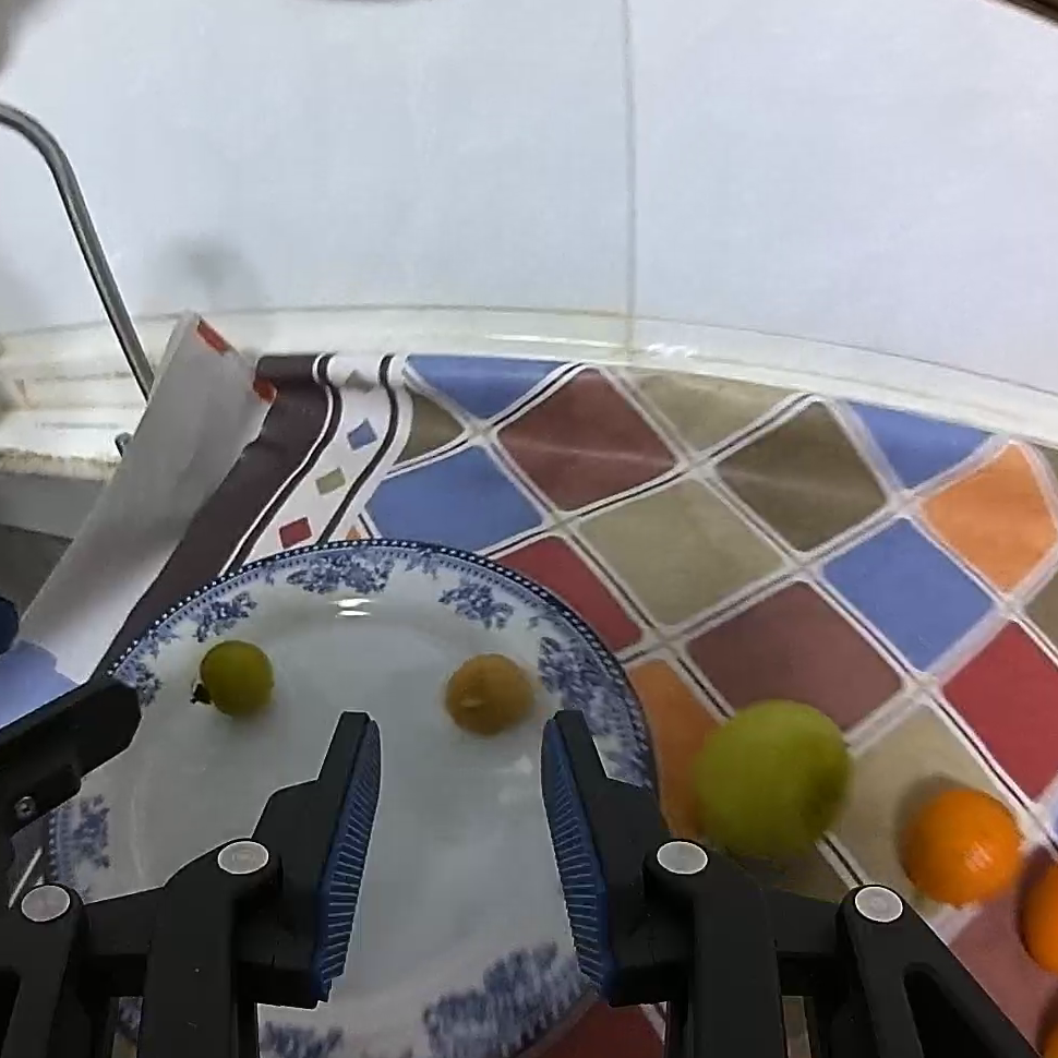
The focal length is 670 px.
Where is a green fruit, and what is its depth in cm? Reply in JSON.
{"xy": [235, 673], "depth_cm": 23.3}
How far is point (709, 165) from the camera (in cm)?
24.0
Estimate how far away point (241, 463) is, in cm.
35.3
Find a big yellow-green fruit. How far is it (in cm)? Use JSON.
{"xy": [774, 771], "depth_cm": 16.4}
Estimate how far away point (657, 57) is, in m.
0.211
